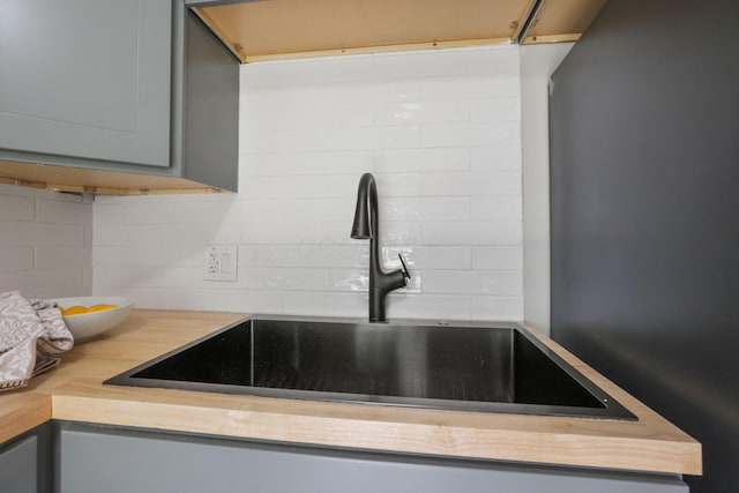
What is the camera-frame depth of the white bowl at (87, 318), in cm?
79.5
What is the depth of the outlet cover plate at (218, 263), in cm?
119.1
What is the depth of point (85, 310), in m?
0.87
